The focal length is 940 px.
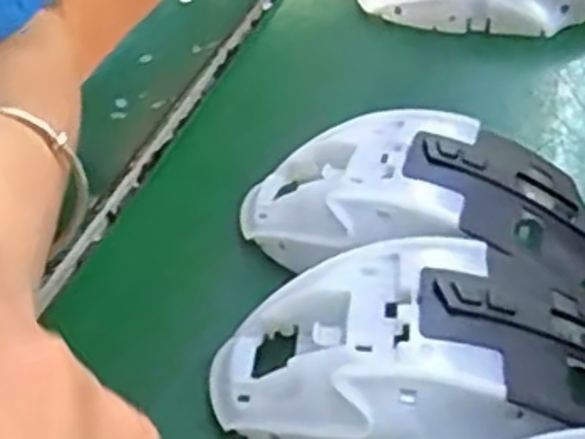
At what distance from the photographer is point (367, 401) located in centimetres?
23.8

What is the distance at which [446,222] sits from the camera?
285 millimetres

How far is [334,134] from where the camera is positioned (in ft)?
1.065

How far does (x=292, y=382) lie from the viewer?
0.828 feet

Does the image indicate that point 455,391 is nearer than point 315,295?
Yes

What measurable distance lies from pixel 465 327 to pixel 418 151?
77 mm

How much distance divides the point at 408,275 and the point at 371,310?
1.5 centimetres

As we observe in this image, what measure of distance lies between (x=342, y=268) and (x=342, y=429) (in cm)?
4.9

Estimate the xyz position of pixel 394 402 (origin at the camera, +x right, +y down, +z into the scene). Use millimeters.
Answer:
(25, 45, 239)

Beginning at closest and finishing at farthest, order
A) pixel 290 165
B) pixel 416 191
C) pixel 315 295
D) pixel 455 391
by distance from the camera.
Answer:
pixel 455 391 → pixel 315 295 → pixel 416 191 → pixel 290 165

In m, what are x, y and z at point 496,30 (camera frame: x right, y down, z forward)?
(0.097, -0.089, 0.437)

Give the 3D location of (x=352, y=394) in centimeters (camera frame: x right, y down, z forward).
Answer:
(1.5, 4.3, 23.9)

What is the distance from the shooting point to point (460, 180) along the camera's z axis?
296 millimetres

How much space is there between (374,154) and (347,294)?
0.224 feet

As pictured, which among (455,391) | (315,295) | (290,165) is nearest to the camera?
(455,391)

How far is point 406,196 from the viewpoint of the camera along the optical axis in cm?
29.4

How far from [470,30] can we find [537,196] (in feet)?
0.527

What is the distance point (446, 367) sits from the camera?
238 mm

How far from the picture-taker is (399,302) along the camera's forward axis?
255 mm

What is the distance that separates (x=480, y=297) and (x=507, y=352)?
0.66 inches

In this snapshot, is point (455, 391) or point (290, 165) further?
point (290, 165)

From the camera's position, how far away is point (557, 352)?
0.249 metres

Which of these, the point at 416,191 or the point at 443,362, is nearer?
the point at 443,362
